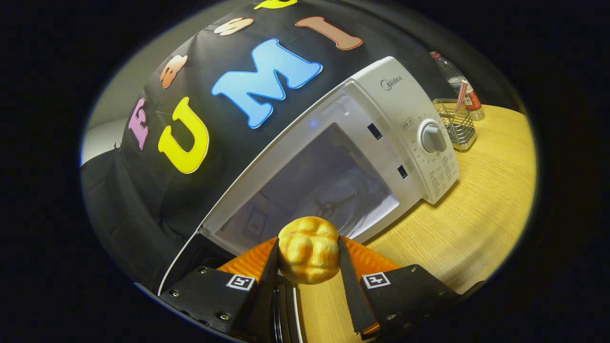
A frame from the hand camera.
[request] Could you estimate how far the point at (411,266) is from the camera in meters? No need to be exact. Reply in plain English.
[reply] About 0.06 m from the camera.
[request] Length of the straight line joining the point at (430,176) and the point at (348,105) in meters? No need to be exact. Reply in plain English.
[reply] Looks like 0.14 m.
[request] How far does the point at (430,176) lie from the point of view of this shot in meters? No need to be exact. Reply in plain English.
[reply] 0.16 m, roughly.
[request] Which lies at the greater depth: the point at (248,178) or the point at (348,105)? Reply in plain English.
[reply] The point at (248,178) is the farther one.
[request] Which has the larger distance to the camera, the point at (248,168) or the point at (344,268)? Reply in plain English.
[reply] Looks like the point at (248,168).
[request] Estimate how far from the lens the point at (208,167) is. In meters, please. No need to be exact. Reply in plain English.
[reply] I'd say 0.53 m.
